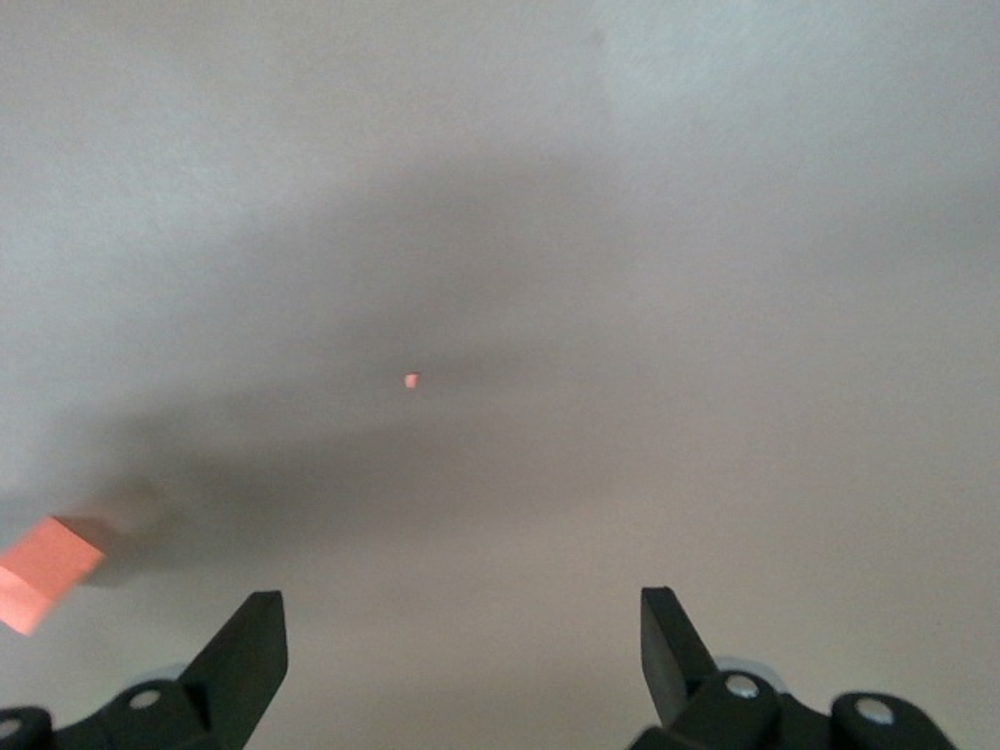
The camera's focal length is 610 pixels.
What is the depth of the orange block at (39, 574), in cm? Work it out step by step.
Physical span ≈ 6.6 cm
Opposite edges: (11, 547), (63, 598)
Span in pixels = sqrt((63 - 11)^2 + (598 - 547)^2) = 73 px
Distance = focal length * physical span / span in pixels = 610 * 6.6 / 73 = 55.2 cm
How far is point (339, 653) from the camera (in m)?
0.593
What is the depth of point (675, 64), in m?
0.365
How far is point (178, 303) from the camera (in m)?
0.461
